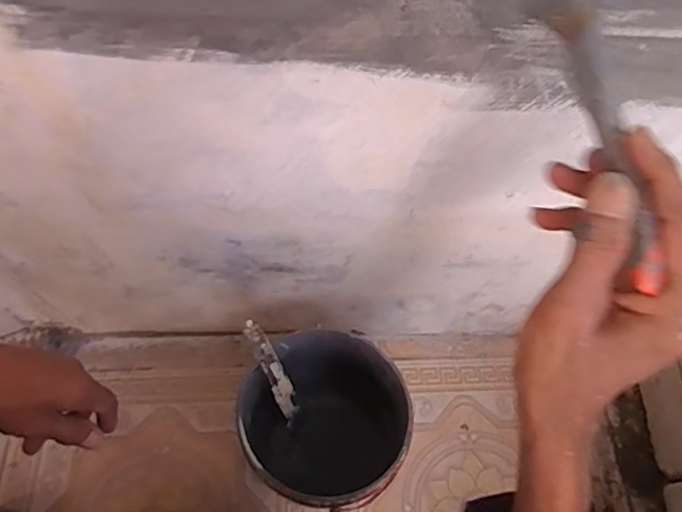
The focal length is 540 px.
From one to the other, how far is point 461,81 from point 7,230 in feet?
1.431

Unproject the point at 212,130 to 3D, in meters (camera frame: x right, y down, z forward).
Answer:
(-0.093, -0.091, 0.392)

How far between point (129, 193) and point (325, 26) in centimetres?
24.4

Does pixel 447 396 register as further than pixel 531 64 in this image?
Yes

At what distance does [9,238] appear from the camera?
52.7cm

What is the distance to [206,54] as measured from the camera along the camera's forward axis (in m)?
0.331

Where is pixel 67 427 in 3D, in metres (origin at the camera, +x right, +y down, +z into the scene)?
(-0.217, 0.136, 0.432)

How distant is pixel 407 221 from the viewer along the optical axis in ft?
1.659

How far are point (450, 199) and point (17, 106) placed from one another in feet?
1.100

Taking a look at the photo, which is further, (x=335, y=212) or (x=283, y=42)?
(x=335, y=212)

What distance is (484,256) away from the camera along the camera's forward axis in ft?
1.840

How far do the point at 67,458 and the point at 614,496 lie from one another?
715 millimetres

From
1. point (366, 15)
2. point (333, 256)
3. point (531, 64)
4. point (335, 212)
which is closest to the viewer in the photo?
point (366, 15)

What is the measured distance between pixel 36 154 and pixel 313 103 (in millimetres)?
222

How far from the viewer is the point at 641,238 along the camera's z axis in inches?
8.95

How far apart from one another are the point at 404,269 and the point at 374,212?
127 mm

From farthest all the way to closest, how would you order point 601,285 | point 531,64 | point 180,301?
point 180,301, point 531,64, point 601,285

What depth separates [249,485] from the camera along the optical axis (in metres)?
0.696

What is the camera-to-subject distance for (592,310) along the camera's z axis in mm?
236

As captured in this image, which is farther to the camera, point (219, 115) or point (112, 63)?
point (219, 115)

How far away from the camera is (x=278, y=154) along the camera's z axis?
41.5 centimetres

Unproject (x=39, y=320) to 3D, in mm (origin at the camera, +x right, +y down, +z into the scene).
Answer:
(-389, 83, 703)

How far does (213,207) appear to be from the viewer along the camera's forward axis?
0.485 meters
